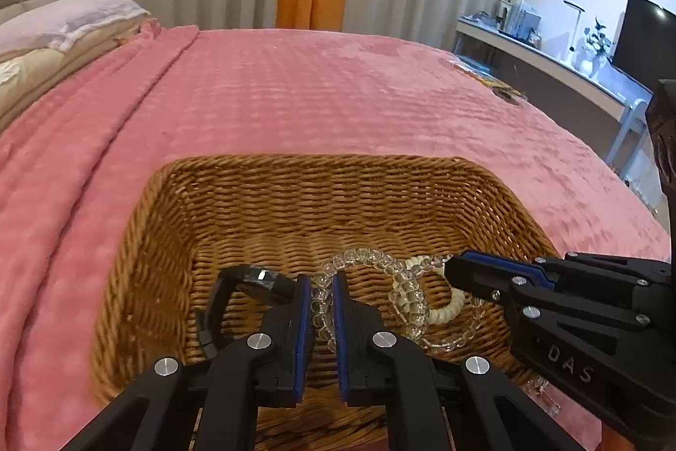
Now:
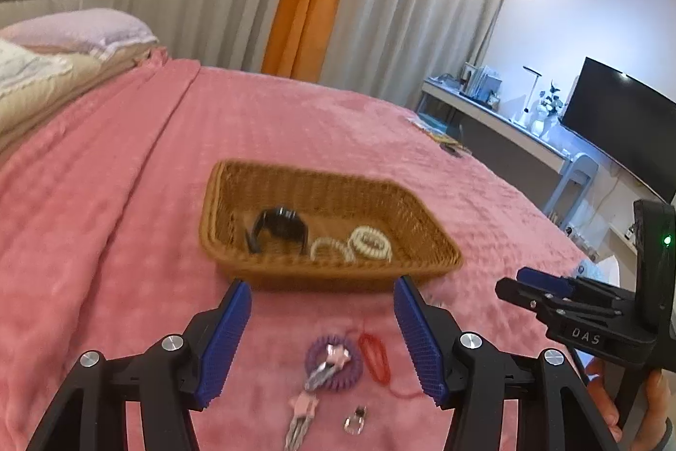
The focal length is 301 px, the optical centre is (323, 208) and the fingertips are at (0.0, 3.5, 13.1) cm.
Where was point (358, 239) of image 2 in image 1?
[415, 278]
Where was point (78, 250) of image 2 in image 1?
out of view
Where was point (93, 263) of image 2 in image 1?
[6, 371]
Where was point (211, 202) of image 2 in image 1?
[120, 270]
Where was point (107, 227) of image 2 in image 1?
[22, 304]
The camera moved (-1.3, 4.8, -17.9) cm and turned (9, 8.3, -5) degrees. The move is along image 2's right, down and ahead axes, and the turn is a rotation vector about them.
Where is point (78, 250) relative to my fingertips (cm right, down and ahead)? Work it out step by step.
Match in image 1: out of view, so can't triangulate
Depth ≈ 21.7 cm
Right of the camera ≈ -23.7 cm
Down from the camera ≈ 4.1 cm
From the fingertips = (right, down, depth) − fingertips = (-23.7, 4.1, 21.7) − (0.0, 3.5, 13.1) = (-23.7, 0.6, 8.6) cm
Would the fingertips close on that exact spot? no
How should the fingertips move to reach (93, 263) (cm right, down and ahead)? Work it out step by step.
Match in image 1: (6, 371)
Lens distortion: too large to triangulate
Depth ≈ 22.0 cm
Right of the camera ≈ -21.7 cm
Down from the camera ≈ 5.1 cm
From the fingertips = (right, down, depth) − fingertips = (-21.7, 5.1, 22.0) − (0.0, 3.5, 13.1) = (-21.7, 1.6, 8.9) cm
Would the fingertips close on that exact spot? no
